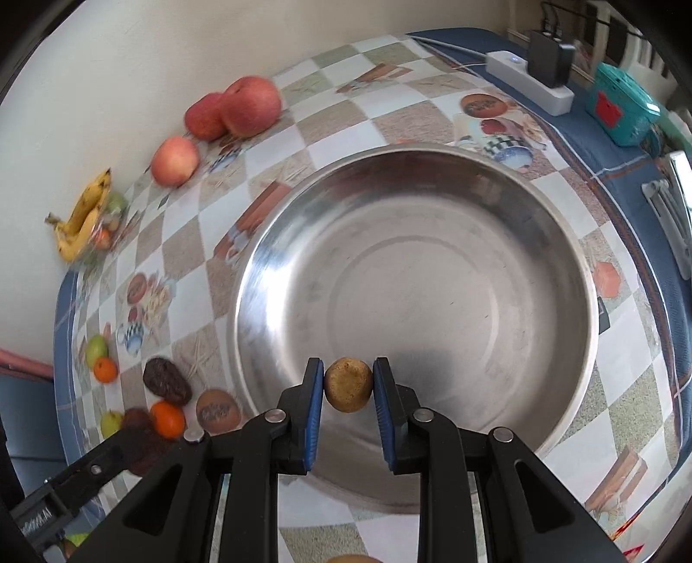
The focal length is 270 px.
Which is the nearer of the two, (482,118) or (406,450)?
(406,450)

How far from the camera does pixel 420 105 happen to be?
7.71 inches

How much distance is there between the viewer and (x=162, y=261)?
0.810 ft

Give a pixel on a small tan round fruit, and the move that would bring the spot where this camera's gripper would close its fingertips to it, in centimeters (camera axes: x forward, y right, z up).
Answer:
(348, 384), offset (-2.1, 0.1, 0.0)

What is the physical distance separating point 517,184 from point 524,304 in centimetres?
7.7

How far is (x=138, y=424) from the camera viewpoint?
0.526ft

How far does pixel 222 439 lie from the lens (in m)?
0.068

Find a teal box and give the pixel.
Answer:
(621, 104)

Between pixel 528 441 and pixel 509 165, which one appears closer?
pixel 528 441

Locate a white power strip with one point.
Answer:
[528,82]

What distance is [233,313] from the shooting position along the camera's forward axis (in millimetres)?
163

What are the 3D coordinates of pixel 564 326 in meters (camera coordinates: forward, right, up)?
(0.119, 0.133, -0.017)

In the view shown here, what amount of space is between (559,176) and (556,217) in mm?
80

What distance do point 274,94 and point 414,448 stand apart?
1.084ft

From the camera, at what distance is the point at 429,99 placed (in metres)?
0.195

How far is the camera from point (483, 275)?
0.511 ft

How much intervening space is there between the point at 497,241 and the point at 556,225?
0.148ft

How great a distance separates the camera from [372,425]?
0.151 meters

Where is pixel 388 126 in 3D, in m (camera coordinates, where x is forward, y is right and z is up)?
(0.200, 0.039, 0.152)

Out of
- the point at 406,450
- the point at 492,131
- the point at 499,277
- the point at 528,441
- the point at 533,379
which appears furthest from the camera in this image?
the point at 492,131
